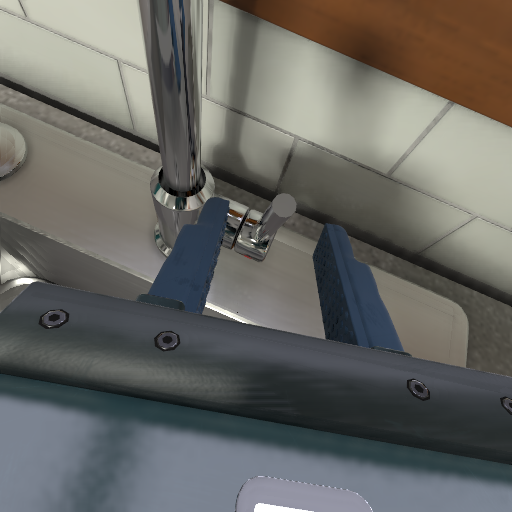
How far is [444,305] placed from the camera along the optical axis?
291 mm

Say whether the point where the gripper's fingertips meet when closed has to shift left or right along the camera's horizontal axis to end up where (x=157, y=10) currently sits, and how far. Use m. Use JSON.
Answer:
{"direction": "left", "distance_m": 0.041}

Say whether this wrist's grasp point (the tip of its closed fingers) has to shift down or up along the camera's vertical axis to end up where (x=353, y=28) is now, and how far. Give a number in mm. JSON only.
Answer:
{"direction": "up", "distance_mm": 103}

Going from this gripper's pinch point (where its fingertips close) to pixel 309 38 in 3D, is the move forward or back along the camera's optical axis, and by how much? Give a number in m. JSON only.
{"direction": "forward", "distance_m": 0.020}

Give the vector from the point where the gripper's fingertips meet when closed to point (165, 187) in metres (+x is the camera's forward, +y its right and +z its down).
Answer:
(0.084, -0.076, -0.038)

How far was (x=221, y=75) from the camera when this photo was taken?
0.749 ft

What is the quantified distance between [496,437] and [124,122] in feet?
1.158

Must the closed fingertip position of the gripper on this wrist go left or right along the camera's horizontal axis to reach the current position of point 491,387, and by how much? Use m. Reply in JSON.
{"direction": "right", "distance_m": 0.043}

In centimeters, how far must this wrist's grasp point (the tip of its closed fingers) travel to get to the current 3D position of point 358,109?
12.1

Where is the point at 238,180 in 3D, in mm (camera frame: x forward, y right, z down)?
(328, -18, -79)

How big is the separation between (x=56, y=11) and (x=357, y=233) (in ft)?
1.035

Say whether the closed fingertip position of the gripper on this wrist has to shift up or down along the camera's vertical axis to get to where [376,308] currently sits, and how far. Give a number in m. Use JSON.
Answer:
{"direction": "down", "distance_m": 0.030}

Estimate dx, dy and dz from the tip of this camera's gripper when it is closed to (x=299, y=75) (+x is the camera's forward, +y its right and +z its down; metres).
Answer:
(0.055, 0.020, -0.106)

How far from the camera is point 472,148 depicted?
0.205 m

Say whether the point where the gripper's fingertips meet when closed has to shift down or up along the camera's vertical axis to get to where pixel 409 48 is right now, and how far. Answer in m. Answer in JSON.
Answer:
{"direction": "up", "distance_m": 0.092}

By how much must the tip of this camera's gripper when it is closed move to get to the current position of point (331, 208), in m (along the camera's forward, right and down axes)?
(0.156, 0.066, -0.034)

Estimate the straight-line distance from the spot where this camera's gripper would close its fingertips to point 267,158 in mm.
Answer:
150

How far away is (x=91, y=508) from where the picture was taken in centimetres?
3.7

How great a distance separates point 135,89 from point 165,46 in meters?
0.185

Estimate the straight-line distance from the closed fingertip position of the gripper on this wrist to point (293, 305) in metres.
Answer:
0.130
